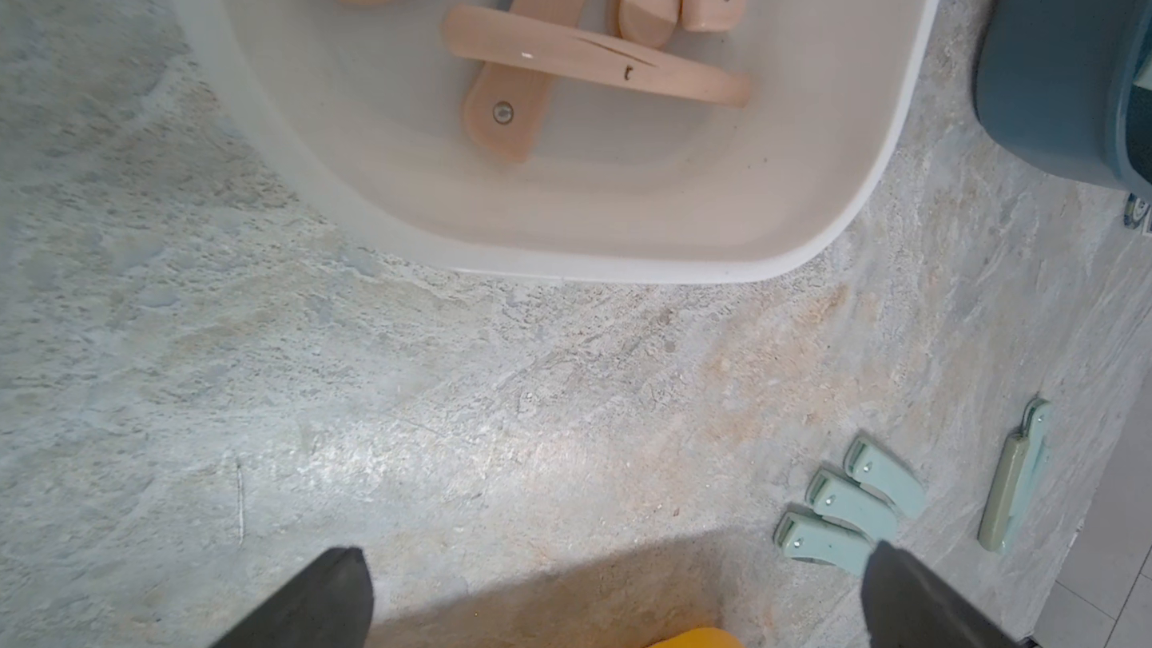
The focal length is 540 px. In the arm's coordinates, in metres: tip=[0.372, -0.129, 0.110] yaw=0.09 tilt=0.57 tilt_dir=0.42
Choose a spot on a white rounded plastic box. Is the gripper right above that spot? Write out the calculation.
White rounded plastic box: pixel (658, 191)
Where the gripper would land: (465, 349)
Gap right in the image ≈ 0.068 m
Gap up in the image ≈ 0.044 m
Image right, in the arm's axes = (cos(yaw), sin(yaw)) = (cos(0.09), sin(0.09)) = (0.996, 0.090)
Image up, in the arm's axes = (-sin(yaw), cos(yaw)) = (-0.090, 0.996)
Move = gap right * image right + gap up * image up = 0.068 * (0.996, 0.090) + 0.044 * (-0.090, 0.996) = (0.064, 0.050) m
Target = tip + move = (0.372, -0.129) + (0.064, 0.050) = (0.436, -0.079) m
Length of the move = sqrt(0.064^2 + 0.050^2) = 0.081 m
Lined up (within 0.02 m)? 0.081 >= 0.02, so no
